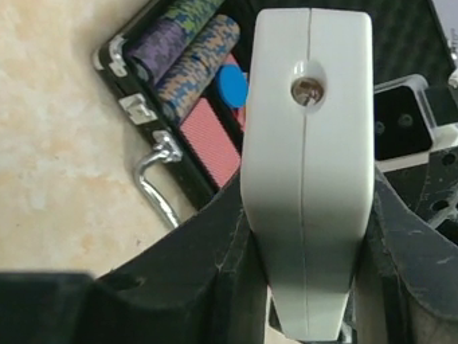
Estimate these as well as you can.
Operator: Give me the width of the remote control, please. Give it in m. Leave out the unit.
Robot: 0.021
